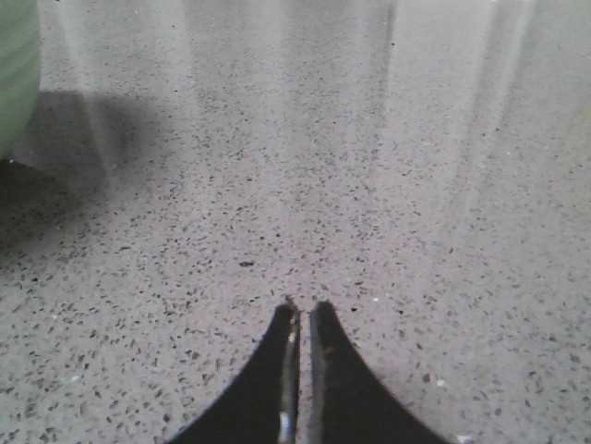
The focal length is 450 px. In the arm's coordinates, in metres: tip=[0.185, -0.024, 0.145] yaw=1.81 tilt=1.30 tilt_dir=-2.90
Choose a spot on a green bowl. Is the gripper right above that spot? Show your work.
Green bowl: at (14, 73)
Where the gripper would land: (304, 411)
Gap right in the picture ≈ -0.118 m
Gap up in the picture ≈ 0.116 m
Picture right, in the arm's axes = (cos(yaw), sin(yaw)) = (cos(1.81), sin(1.81)) = (-0.237, 0.972)
Picture up, in the arm's axes = (-sin(yaw), cos(yaw)) = (-0.972, -0.237)
Move = gap right × picture right + gap up × picture up = -0.118 × (-0.237, 0.972) + 0.116 × (-0.972, -0.237) = (-0.085, -0.142) m
Target = tip + move = (0.185, -0.024) + (-0.085, -0.142) = (0.100, -0.166) m
Distance to move = √((-0.085)² + (-0.142)²) = 0.165 m
Lined up (within 0.02 m)? 0.165 ≥ 0.02, so no
